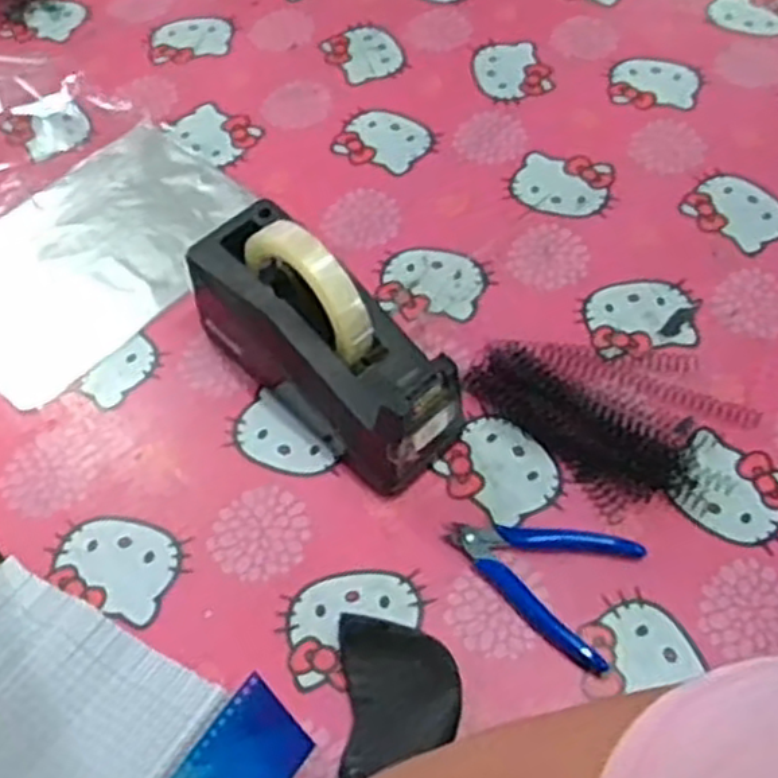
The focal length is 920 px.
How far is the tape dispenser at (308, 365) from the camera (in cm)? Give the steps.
Edge pixels: (209, 233), (440, 456)
Physical span across the line of sight: about 21.5 cm
Span in the image = sqrt((440 - 209)^2 + (456 - 233)^2) = 321 px
Distance from the camera = focal length * physical span / span in the image = 920 * 21.5 / 321 = 61.6 cm
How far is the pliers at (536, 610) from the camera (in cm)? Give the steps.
Edge pixels: (450, 527), (610, 670)
Physical span across the line of sight: about 13.4 cm
Span in the image = sqrt((610 - 450)^2 + (670 - 527)^2) = 215 px
Distance from the camera = focal length * physical span / span in the image = 920 * 13.4 / 215 = 57.3 cm
